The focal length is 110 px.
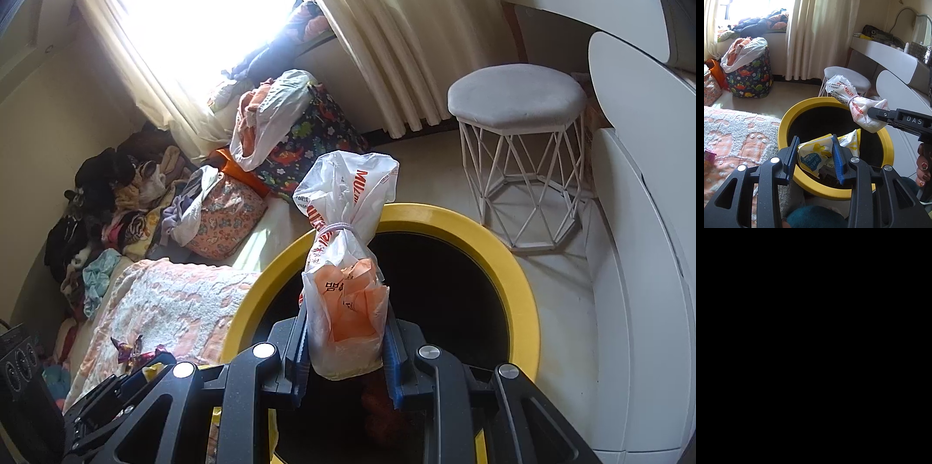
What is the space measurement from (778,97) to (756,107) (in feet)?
0.877

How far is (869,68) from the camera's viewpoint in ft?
4.053

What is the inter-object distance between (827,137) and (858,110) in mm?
109

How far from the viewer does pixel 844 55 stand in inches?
43.93

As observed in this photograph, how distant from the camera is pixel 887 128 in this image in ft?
1.729

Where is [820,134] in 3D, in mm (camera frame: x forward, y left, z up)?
(334, -8, -60)

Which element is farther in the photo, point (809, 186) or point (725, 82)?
point (725, 82)

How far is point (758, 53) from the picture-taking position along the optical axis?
2.510 feet

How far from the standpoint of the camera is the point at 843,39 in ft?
3.148

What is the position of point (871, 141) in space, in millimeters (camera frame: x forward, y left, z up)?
(290, -153, -79)

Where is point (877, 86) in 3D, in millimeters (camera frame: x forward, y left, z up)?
(646, -393, 176)

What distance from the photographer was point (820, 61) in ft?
3.833

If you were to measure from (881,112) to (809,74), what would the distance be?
3.895 feet

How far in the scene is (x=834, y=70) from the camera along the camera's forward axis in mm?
774

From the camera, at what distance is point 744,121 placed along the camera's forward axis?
0.773 feet

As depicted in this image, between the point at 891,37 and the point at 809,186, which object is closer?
the point at 809,186

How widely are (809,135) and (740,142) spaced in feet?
0.600

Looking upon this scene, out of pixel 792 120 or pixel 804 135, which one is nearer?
pixel 792 120

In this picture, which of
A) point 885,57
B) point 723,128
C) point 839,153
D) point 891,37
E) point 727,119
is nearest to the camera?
point 839,153

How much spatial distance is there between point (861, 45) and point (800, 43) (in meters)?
0.582

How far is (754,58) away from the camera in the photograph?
0.763m

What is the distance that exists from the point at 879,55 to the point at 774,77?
1174 mm

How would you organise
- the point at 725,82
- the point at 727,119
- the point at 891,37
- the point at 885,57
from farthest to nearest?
1. the point at 725,82
2. the point at 891,37
3. the point at 885,57
4. the point at 727,119
